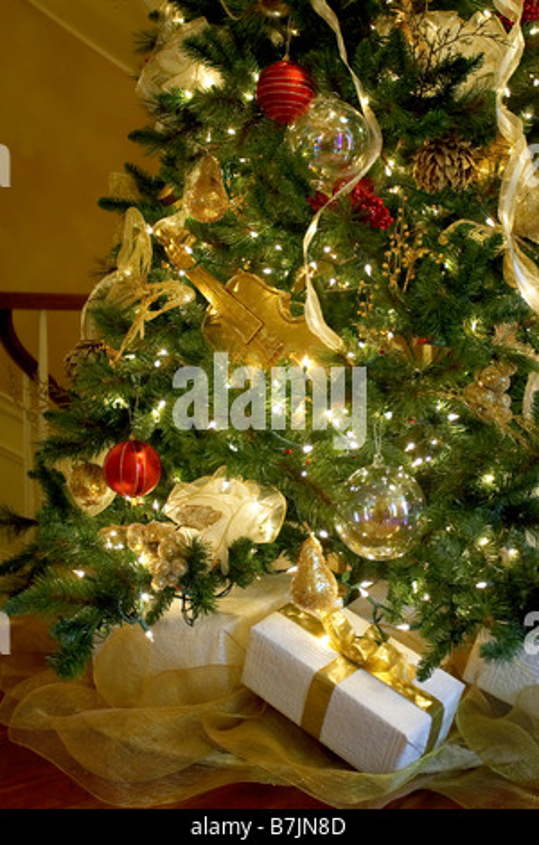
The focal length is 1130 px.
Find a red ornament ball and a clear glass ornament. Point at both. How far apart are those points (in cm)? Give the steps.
Red ornament ball: pixel (284, 92), depth ≈ 126.7 cm
Clear glass ornament: pixel (381, 513), depth ≈ 121.9 cm
Offset in the image plane ≈ 48.1 cm
Depth offset = 126.7 − 121.9 = 4.8 cm
Distance = √(offset in the image plane² + depth offset²) = √(48.1² + 4.8²) = 48.3 cm
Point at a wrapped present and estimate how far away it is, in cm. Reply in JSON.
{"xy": [345, 676], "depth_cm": 129.6}
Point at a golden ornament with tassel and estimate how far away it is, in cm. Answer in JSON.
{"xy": [207, 193], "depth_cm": 134.2}
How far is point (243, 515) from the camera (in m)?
1.364
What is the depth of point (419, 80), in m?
1.272
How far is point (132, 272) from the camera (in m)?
1.404
